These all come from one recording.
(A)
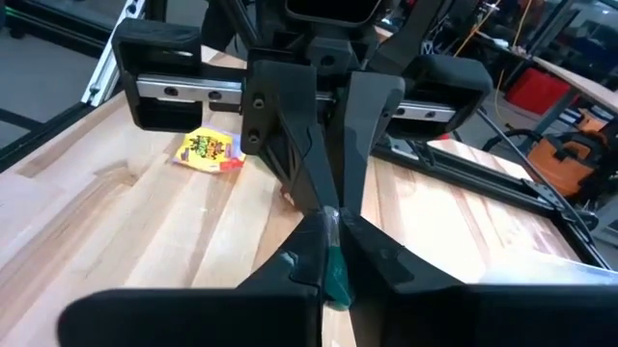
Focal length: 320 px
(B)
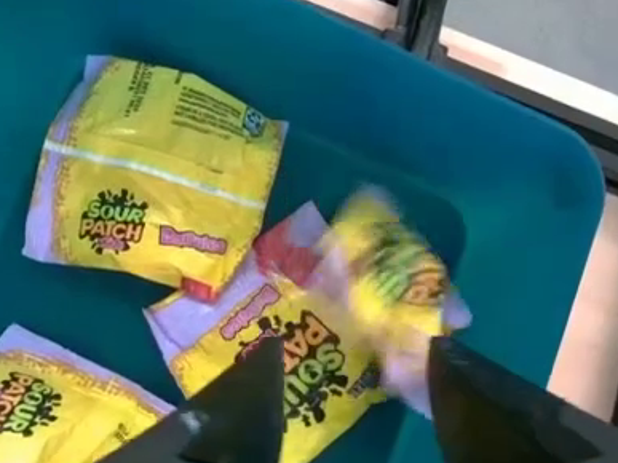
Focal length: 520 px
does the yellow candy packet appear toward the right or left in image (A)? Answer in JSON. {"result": "left"}
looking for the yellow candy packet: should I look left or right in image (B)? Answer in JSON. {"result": "left"}
